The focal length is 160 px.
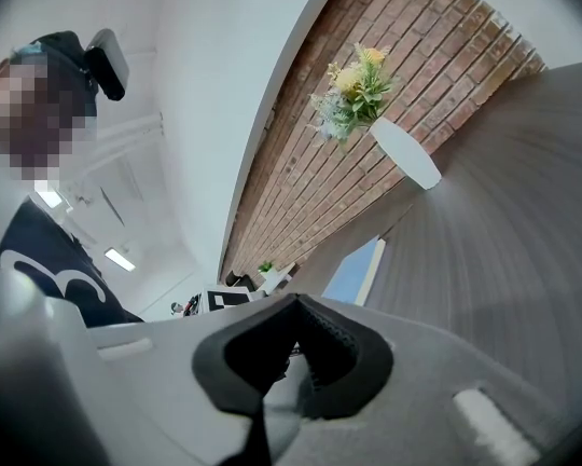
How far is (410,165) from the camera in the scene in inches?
12.38

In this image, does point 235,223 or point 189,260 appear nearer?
point 235,223

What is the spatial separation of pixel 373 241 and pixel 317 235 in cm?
64.8

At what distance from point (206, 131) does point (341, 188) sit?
934 millimetres

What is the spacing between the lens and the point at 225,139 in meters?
0.83

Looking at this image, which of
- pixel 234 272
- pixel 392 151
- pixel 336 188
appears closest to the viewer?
pixel 392 151

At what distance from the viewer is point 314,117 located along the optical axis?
60.6cm

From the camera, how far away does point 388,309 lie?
0.19 m

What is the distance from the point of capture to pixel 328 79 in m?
0.47

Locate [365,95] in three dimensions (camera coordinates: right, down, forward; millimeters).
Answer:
(150, -274, 242)

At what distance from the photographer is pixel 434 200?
26.2cm

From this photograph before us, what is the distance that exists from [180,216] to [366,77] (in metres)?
3.16

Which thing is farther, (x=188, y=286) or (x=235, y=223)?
(x=188, y=286)

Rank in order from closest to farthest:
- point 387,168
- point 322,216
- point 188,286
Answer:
point 387,168, point 322,216, point 188,286

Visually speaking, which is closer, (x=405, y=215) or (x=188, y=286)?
(x=405, y=215)

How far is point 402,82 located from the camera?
13.52 inches

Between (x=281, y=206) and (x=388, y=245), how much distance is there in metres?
0.82

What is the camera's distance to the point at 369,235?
0.45 meters

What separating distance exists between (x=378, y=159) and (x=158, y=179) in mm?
3022

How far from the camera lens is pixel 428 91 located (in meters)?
0.31

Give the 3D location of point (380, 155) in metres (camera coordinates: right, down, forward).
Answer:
(0.354, -0.299, 0.544)

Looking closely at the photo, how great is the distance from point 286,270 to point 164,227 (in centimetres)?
340.6

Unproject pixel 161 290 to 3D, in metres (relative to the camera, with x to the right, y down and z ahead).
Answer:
(-3.199, 1.479, 3.368)
